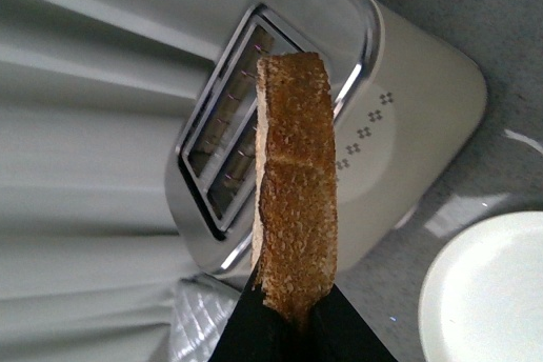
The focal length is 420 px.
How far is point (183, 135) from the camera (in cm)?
40.6
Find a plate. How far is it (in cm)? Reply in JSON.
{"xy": [496, 310], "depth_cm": 33.3}
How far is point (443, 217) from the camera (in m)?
0.380
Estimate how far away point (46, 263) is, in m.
0.509
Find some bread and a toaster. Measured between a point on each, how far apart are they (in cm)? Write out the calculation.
Bread: pixel (295, 234), depth: about 7.9 cm
Toaster: pixel (407, 93), depth: about 27.8 cm
Difference across the image: about 11.9 cm
Depth difference = 27.8 - 7.9 = 19.9 cm
Total distance = sqrt(difference across the image^2 + depth difference^2) = sqrt(11.9^2 + 19.9^2) = 23.2 cm
